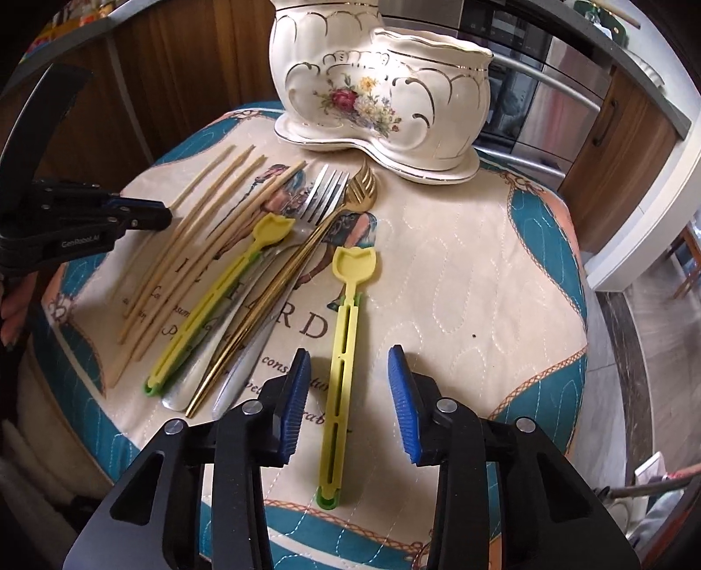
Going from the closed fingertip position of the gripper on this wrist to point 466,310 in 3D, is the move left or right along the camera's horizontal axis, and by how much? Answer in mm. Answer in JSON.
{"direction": "right", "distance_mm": 64}

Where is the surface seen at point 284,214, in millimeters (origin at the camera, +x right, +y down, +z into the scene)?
(-47, -53, 180)

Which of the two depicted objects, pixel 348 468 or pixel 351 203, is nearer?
pixel 348 468

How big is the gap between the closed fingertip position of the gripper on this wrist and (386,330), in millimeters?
24

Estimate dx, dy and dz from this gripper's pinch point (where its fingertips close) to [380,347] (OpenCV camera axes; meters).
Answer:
(0.014, -0.008, 0.002)

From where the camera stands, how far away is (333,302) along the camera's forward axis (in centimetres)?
14.5

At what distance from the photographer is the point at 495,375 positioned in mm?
122

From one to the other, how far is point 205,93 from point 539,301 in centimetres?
61.5

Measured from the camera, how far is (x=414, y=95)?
126 millimetres

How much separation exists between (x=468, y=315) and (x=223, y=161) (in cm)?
24.4

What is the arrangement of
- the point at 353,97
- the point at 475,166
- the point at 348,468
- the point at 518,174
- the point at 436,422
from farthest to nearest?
the point at 518,174
the point at 475,166
the point at 353,97
the point at 348,468
the point at 436,422

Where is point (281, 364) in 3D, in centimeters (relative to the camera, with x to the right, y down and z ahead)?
(-3.4, 3.6, 12.6)

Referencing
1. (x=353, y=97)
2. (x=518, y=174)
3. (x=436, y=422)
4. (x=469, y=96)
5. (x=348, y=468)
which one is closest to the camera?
(x=436, y=422)

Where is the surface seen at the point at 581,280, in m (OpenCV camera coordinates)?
(0.187, -0.007, 0.160)

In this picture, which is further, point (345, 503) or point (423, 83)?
point (423, 83)

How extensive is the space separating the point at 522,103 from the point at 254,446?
64.9 centimetres

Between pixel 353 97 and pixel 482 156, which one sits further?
pixel 482 156

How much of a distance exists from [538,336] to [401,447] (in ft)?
0.341

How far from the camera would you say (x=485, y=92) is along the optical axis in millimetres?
125

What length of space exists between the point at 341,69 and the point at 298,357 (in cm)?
17.8

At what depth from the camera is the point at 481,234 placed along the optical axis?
0.570 ft

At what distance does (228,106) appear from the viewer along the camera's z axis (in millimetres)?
407

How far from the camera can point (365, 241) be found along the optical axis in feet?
0.550

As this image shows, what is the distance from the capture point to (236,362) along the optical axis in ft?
0.414

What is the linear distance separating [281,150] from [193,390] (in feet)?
0.697

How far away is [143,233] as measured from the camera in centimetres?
17.1

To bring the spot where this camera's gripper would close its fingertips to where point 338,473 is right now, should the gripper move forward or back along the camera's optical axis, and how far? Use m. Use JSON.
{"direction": "back", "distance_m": 0.036}
